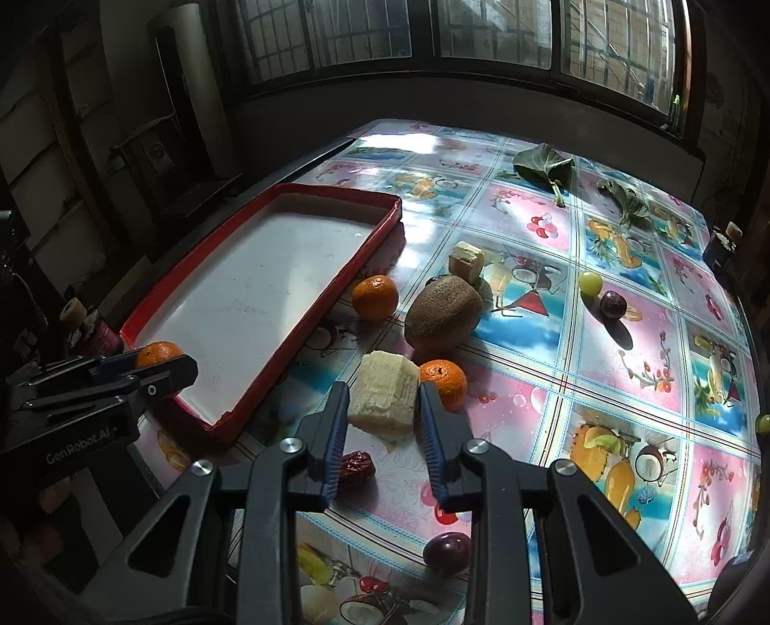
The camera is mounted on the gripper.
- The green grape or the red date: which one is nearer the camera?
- The red date
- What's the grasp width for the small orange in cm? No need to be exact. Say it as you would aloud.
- Four centimetres
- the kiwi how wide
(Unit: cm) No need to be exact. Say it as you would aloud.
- Six centimetres
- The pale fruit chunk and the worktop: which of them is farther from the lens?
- The worktop
